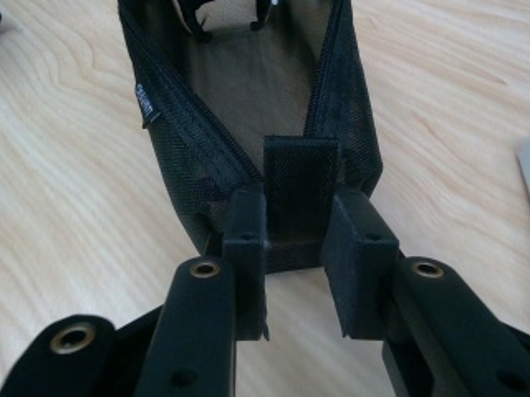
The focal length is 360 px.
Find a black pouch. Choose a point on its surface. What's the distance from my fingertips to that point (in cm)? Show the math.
Where the fingertips would meet: pixel (287, 219), depth: about 11.2 cm
Black pouch: pixel (250, 93), depth: about 21.8 cm
Ahead = object depth - fingertip depth = 21.8 - 11.2 = 10.6 cm
Right of the fingertips: about -1.4 cm
Down from the fingertips: about -7.0 cm
Total distance = sqrt(ahead^2 + right^2 + down^2) = sqrt(10.6^2 + (-1.4)^2 + (-7.0)^2) = 12.8 cm
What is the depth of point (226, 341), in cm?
5.4
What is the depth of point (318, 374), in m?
0.136
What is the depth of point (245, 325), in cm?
7.8
